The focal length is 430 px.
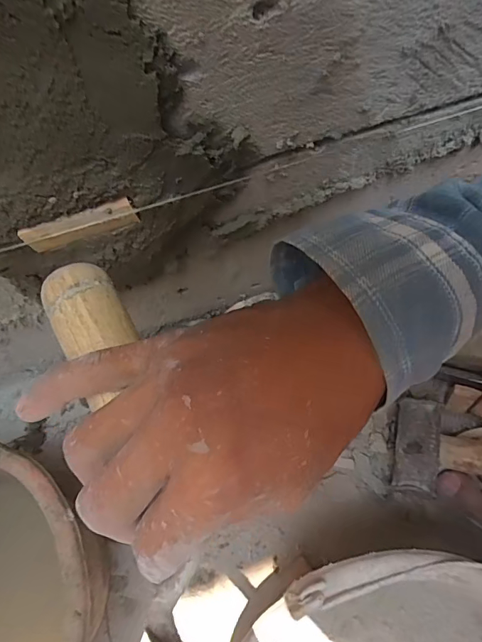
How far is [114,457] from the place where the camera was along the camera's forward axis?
0.148 metres

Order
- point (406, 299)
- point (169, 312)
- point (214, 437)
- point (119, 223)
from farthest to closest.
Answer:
point (169, 312) → point (119, 223) → point (406, 299) → point (214, 437)

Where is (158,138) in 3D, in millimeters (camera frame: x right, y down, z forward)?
(-39, -87, 203)

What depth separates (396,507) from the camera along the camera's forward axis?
430 millimetres

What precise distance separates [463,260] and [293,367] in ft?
0.268

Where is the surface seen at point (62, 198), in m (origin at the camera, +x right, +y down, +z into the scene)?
(-0.090, -0.061, 0.214)

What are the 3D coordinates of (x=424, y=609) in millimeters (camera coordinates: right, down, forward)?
(128, 202, 298)

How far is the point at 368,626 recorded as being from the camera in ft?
0.980

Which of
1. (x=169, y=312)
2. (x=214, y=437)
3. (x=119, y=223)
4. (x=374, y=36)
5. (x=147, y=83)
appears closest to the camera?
(x=214, y=437)

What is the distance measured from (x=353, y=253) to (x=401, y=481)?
0.311 meters

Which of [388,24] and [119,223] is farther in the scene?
[119,223]

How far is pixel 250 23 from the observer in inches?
6.97

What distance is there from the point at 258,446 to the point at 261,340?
0.127 ft

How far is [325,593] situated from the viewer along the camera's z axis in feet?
0.844

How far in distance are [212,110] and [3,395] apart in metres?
0.393

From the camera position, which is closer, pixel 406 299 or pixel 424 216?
pixel 406 299

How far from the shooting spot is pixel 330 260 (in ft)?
0.542

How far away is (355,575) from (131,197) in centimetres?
26.0

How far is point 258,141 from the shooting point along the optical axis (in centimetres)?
24.1

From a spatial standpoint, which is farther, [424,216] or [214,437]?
[424,216]

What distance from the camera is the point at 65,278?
0.633ft

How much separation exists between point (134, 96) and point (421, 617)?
36.6cm

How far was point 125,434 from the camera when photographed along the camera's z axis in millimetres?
150
